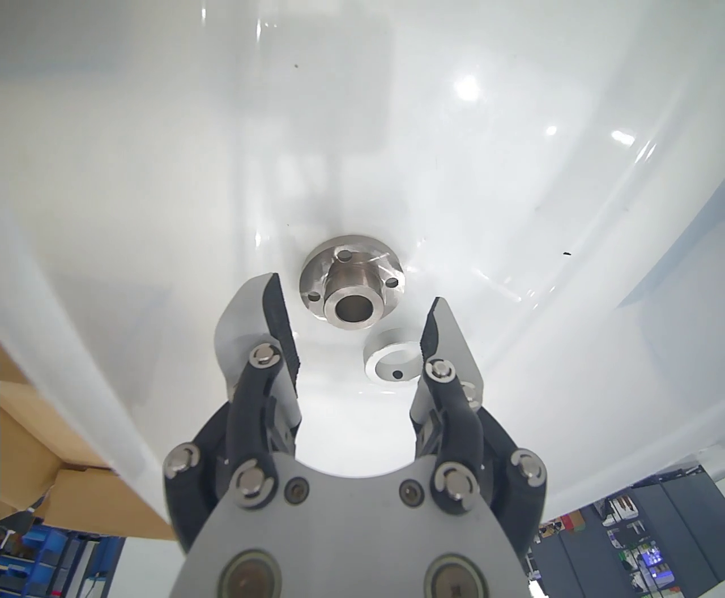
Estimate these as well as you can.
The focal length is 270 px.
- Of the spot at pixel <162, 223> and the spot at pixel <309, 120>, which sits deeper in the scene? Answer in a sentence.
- Given the spot at pixel <162, 223> and the spot at pixel <309, 120>, the farther one from the lens is the spot at pixel <162, 223>.
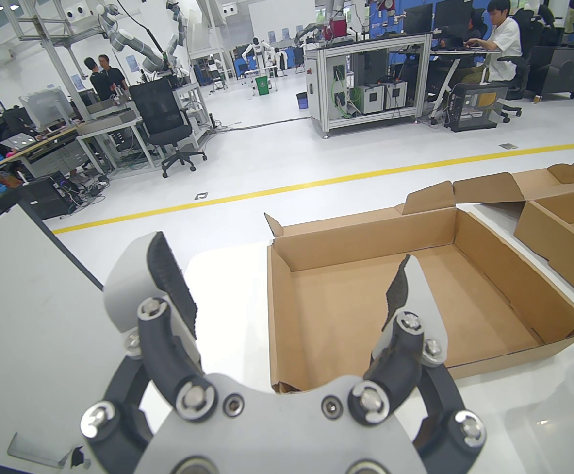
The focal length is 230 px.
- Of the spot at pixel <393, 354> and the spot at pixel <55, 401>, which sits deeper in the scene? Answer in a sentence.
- Given the spot at pixel <393, 354> and the spot at pixel <55, 401>, the farther one from the lens is the spot at pixel <55, 401>.
